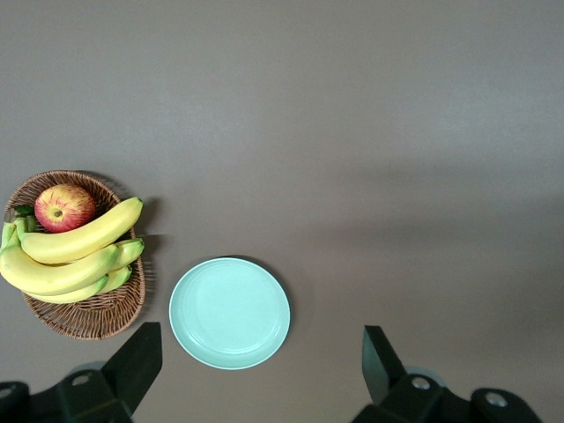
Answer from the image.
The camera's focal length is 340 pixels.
**Question:** How far away does the spot at (314, 357) sit from the point where this was shot? Roughly is fine. Tell me briefly.
**Answer:** Close to 599 millimeters.

**Question:** How far away does the spot at (458, 153) sit from the point where this was shot? Roughly is fine. Tell me briefly.
**Answer:** Close to 526 millimeters.

**Question:** How far away does the spot at (523, 330) sit from the point where this was shot? Roughly is fine. Tell me briefly.
**Answer:** Close to 582 millimeters.

**Question:** How far away does the spot at (359, 134) sit from the point where this was shot? Roughly is fine. Tell me briefly.
**Answer:** Close to 523 millimeters.

